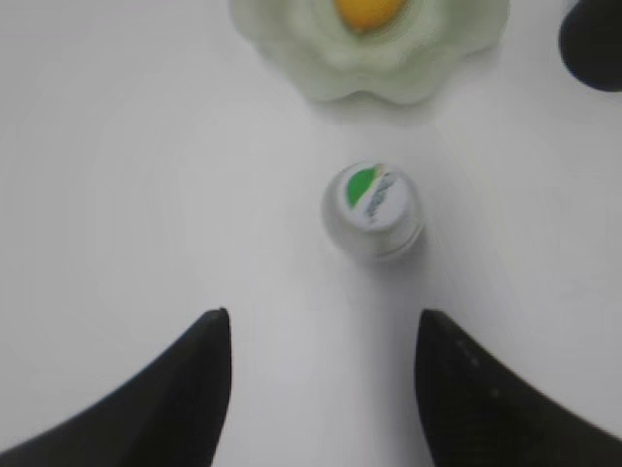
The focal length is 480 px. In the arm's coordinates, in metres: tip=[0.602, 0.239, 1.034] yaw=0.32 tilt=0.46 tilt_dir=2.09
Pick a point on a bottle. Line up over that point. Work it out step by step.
Bottle: at (372, 213)
Where the gripper would land: (347, 289)
Gap right in the picture ≈ 0.016 m
Gap up in the picture ≈ 0.047 m
Picture right, in the arm's axes = (cos(yaw), sin(yaw)) = (cos(0.32), sin(0.32)) = (0.949, 0.315)
Picture up, in the arm's axes = (-sin(yaw), cos(yaw)) = (-0.315, 0.949)
Move = gap right × picture right + gap up × picture up = 0.016 × (0.949, 0.315) + 0.047 × (-0.315, 0.949) = (0.000, 0.050) m
Target = tip + move = (0.602, 0.239) + (0.000, 0.050) = (0.602, 0.289) m
Distance to move = √(0.000² + 0.050²) = 0.050 m
Already lined up (within 0.02 m)? 0.050 ≥ 0.02, so no
